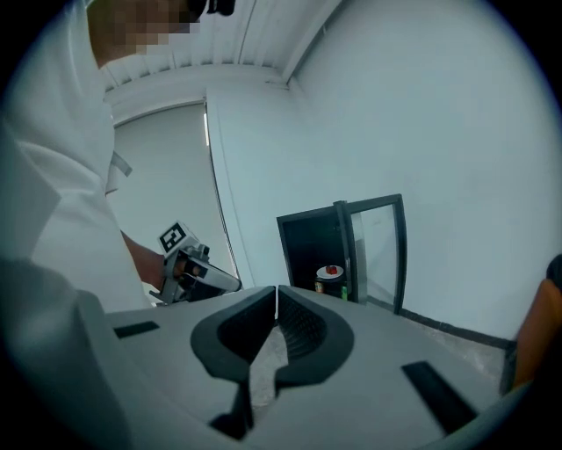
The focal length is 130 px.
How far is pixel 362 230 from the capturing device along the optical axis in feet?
1.584

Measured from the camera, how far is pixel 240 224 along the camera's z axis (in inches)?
43.51

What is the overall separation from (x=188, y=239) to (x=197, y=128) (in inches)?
57.38

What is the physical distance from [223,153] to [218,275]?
120.9cm

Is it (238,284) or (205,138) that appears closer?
(238,284)

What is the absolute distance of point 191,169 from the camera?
1.042 metres

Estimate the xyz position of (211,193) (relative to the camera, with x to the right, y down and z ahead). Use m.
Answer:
(-0.626, -0.273, 1.102)

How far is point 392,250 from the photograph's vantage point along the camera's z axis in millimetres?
560

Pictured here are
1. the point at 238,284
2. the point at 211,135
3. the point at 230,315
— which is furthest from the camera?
the point at 211,135

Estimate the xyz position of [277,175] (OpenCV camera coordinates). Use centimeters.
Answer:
(-3.3, -45.8, 120.1)

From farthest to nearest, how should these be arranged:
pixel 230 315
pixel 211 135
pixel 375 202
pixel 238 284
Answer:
pixel 211 135
pixel 375 202
pixel 238 284
pixel 230 315

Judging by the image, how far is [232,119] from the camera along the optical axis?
1.103m

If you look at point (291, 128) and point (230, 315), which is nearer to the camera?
point (230, 315)

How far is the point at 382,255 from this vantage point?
558 mm

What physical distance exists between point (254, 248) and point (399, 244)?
1029mm

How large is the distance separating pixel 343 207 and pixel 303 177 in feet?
2.904

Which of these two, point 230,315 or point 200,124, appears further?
point 200,124

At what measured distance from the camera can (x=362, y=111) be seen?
0.749 meters

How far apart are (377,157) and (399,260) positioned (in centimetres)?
72.8

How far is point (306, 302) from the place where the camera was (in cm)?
7.7

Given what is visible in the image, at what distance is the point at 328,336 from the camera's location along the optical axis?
48mm

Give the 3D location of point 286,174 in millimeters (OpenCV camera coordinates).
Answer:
(58, -474, 1220)

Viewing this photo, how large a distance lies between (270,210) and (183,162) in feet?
3.142
